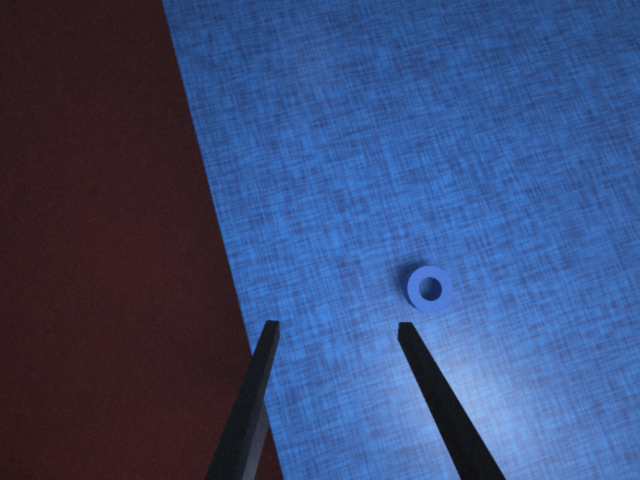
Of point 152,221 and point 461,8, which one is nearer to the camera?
point 461,8

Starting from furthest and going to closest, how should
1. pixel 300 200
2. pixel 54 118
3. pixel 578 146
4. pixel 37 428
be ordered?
pixel 54 118 > pixel 37 428 > pixel 578 146 > pixel 300 200

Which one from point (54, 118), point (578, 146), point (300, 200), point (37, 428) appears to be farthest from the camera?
point (54, 118)

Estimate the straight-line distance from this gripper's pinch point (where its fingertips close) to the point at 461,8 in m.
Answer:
0.560

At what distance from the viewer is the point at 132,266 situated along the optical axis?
108.9cm

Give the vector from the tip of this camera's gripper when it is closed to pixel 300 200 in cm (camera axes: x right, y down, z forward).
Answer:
(-3.9, -10.9, 22.3)

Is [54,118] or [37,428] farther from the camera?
[54,118]

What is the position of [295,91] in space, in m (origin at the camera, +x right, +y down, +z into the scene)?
(-0.038, -0.229, 0.393)

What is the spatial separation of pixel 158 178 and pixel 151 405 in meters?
0.948

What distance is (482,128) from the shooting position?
397mm

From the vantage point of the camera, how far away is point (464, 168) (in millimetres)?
387

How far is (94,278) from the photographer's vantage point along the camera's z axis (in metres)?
1.078

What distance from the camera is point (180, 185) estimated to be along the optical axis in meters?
1.141

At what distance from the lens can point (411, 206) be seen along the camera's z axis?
377 mm

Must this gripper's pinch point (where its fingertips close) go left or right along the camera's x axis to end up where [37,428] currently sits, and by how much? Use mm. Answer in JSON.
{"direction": "left", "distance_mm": 1118}

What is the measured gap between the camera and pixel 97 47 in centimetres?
120.9

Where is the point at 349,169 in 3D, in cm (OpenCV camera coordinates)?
(4.4, -10.5, 38.1)

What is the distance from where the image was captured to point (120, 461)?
996mm

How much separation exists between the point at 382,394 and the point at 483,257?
240 mm

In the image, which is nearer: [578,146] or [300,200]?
[300,200]

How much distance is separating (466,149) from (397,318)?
277 mm

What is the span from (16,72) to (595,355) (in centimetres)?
218.1

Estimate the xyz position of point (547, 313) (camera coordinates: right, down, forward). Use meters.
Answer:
(0.325, 0.105, 0.364)

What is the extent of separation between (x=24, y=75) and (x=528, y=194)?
1.983 m

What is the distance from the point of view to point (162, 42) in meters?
1.225

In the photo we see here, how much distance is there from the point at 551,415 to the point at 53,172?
5.801 ft
